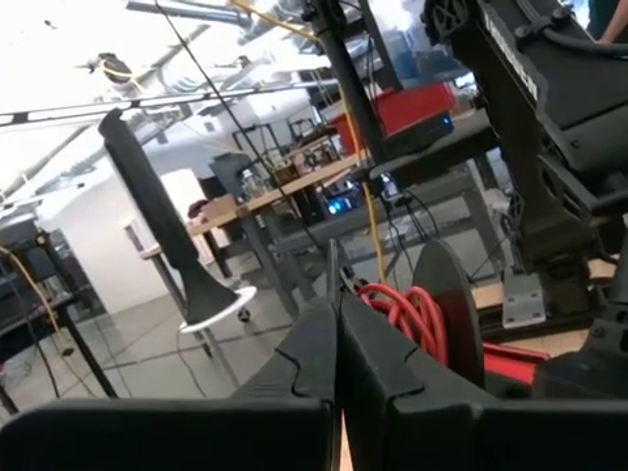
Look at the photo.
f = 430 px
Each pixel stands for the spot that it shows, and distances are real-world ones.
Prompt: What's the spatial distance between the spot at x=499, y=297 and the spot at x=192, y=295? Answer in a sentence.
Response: In the real scene, the spot at x=499, y=297 and the spot at x=192, y=295 are separated by 4.9 ft, point to point.

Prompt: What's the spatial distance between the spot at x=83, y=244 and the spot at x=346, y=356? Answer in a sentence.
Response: In the real scene, the spot at x=83, y=244 and the spot at x=346, y=356 are separated by 18.6 ft, point to point.

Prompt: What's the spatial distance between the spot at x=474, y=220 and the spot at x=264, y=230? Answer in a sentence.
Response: In the real scene, the spot at x=474, y=220 and the spot at x=264, y=230 are separated by 4.1 ft, point to point.

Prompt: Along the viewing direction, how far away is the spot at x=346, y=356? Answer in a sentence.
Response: The estimated depth of the spot at x=346, y=356 from the camera is 0.3 ft.

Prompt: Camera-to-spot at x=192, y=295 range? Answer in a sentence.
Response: Relative to the camera, the spot at x=192, y=295 sits at a depth of 6.2 ft.

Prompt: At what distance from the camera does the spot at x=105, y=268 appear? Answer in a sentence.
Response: The spot at x=105, y=268 appears at a camera distance of 16.5 ft.

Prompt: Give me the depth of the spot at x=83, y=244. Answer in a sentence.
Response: Seen from the camera, the spot at x=83, y=244 lies at a depth of 16.4 ft.

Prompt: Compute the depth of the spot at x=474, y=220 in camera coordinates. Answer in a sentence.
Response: The distance from the camera to the spot at x=474, y=220 is 6.9 ft.

